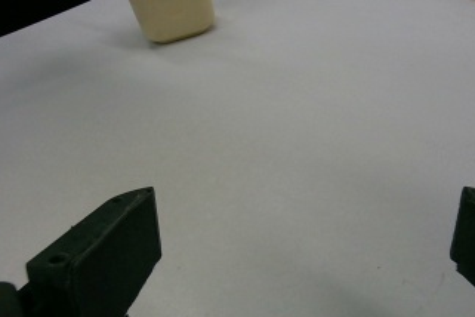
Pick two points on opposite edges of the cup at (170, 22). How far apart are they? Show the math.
Actual size ~ 7.9 cm
Edge pixels: (138, 22), (213, 22)
Size in pixels = 213 - 138 = 75 px
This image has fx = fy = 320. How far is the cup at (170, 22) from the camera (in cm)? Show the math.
Distance from the camera = focal length * actual size / size in pixels = 320 * 7.9 / 75 = 33.7 cm
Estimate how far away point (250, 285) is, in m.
0.150
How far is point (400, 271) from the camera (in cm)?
14.4
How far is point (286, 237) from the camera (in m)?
0.165
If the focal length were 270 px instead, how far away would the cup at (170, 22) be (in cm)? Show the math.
Distance from the camera = focal length * actual size / size in pixels = 270 * 7.9 / 75 = 28.4 cm
